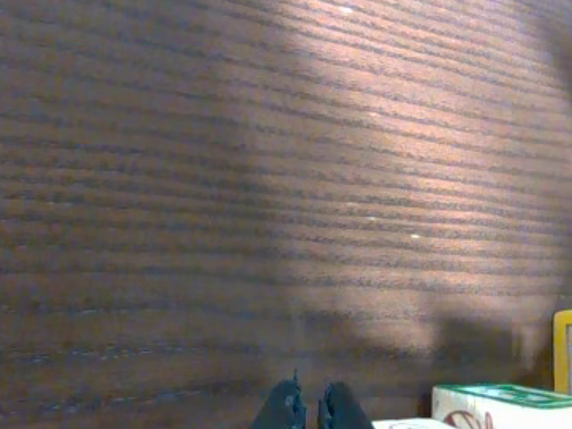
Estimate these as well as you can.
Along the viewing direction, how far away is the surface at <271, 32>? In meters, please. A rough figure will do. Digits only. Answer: 0.12
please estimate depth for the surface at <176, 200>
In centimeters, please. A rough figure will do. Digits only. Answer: 10
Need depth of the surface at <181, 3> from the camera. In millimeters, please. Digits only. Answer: 107
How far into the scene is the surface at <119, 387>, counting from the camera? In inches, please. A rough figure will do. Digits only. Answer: 4
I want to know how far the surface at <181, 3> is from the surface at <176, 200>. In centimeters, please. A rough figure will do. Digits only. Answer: 4
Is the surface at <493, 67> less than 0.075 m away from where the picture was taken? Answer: No.
